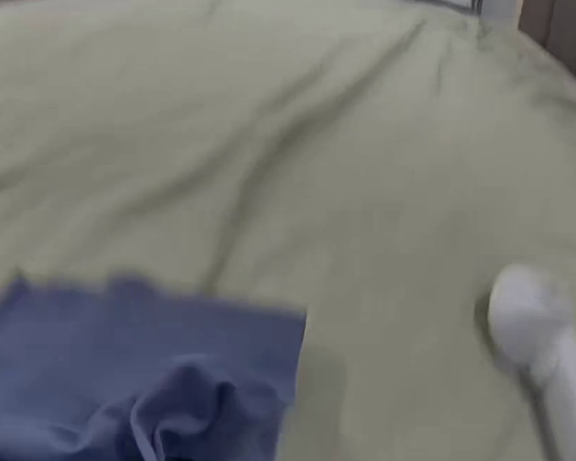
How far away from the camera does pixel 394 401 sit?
19.9 cm

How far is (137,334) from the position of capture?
16.4 cm

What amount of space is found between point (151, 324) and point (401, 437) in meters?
0.14

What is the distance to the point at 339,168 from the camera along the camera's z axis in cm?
33.4

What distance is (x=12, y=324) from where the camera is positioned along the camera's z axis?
158 millimetres

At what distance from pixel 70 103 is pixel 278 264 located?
0.30 m

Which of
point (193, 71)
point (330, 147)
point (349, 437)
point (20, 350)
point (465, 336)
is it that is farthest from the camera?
point (193, 71)

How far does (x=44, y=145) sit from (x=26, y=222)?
0.349ft

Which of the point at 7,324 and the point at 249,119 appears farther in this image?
the point at 249,119

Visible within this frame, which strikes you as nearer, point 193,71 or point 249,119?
point 249,119

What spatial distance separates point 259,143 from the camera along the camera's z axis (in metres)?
0.34

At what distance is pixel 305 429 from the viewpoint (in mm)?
179

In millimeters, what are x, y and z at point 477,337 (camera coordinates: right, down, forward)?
(126, 61, 239)

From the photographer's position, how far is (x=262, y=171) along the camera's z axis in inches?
12.40

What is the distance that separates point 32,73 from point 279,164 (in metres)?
0.38

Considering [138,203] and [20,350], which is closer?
[20,350]

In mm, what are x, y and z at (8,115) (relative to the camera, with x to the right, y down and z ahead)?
(-293, -142, 354)

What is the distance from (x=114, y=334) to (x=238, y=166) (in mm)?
185

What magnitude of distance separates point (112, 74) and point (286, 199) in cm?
29.5

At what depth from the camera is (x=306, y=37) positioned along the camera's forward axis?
573 mm

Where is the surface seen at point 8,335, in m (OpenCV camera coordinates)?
(-0.132, 0.048, 0.152)

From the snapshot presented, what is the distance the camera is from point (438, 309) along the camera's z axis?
0.25 m

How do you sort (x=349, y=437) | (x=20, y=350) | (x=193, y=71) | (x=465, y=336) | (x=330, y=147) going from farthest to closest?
(x=193, y=71) > (x=330, y=147) > (x=465, y=336) > (x=349, y=437) > (x=20, y=350)
